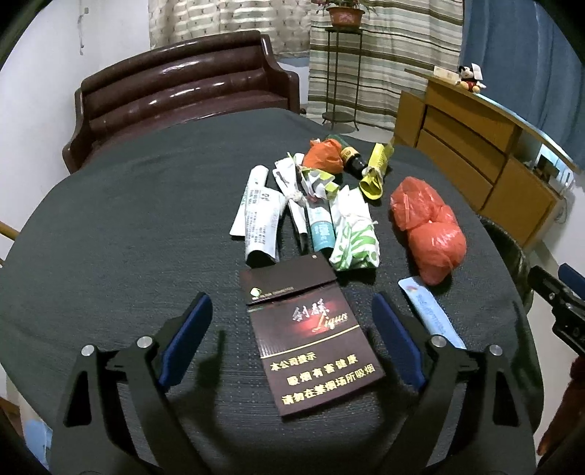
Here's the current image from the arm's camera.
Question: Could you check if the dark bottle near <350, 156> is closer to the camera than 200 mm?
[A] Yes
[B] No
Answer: [B]

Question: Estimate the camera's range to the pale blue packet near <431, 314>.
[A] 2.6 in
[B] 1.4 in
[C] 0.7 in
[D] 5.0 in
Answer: [D]

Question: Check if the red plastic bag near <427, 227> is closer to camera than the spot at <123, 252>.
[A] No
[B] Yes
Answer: [B]

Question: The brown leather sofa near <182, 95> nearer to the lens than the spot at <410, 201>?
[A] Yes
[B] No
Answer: [B]

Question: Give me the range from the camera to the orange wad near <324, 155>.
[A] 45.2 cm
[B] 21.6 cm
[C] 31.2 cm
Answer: [B]

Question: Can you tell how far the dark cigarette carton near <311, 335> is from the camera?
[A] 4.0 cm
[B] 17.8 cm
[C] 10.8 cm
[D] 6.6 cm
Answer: [C]

